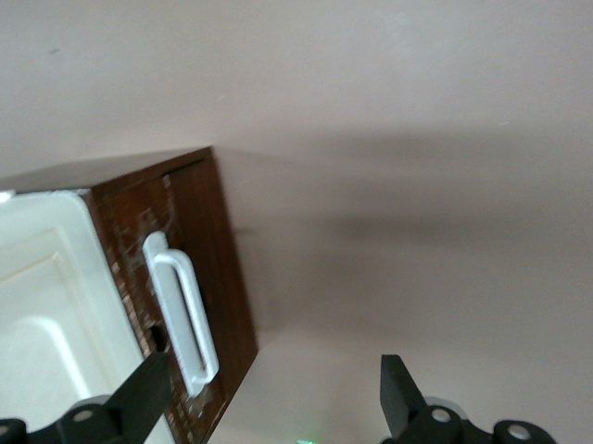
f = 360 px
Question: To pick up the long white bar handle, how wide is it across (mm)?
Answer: 43 millimeters.

